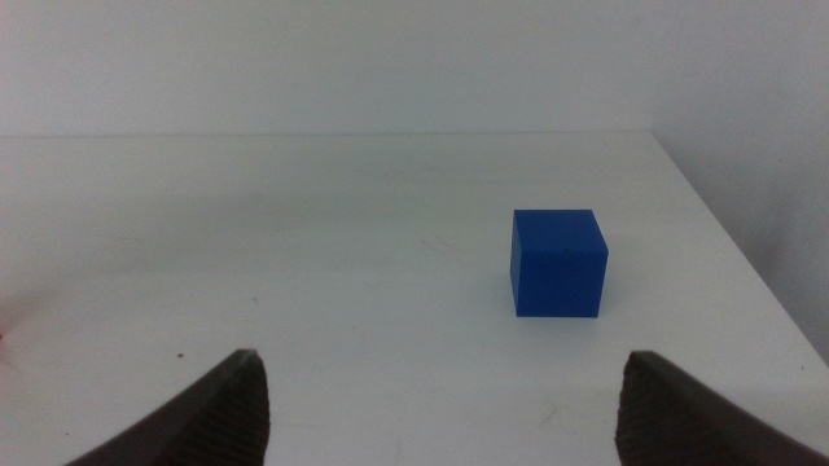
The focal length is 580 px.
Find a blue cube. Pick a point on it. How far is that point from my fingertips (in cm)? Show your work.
Where the fingertips would meet: pixel (447, 387), depth: about 11.9 cm
Blue cube: pixel (560, 262), depth: about 35.1 cm
Forward = object depth - fingertip depth = 35.1 - 11.9 = 23.2 cm
Right of the fingertips: about 8.0 cm
Down from the fingertips: about -1.3 cm
Total distance = sqrt(forward^2 + right^2 + down^2) = sqrt(23.2^2 + 8.0^2 + (-1.3)^2) = 24.6 cm
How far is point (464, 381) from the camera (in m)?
0.333
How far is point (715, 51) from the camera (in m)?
0.577
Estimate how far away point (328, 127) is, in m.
0.638
